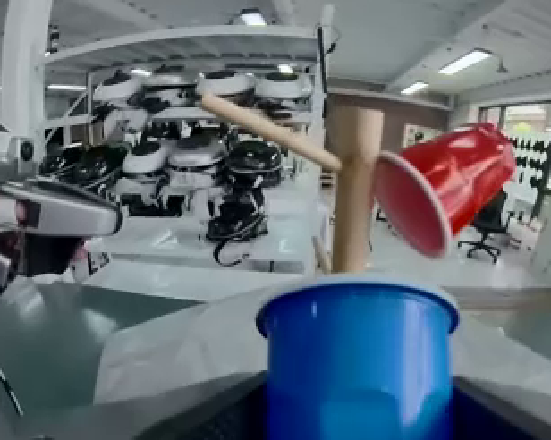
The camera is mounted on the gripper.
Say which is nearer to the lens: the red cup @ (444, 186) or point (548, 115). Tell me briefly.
The nearer one is the red cup @ (444, 186).
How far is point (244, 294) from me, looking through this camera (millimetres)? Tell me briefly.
Point (244, 294) sits about 590 mm away.
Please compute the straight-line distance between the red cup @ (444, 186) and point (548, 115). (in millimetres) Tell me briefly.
Looks like 5172 mm.
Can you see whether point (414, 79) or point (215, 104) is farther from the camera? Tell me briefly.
Point (414, 79), it's more distant.
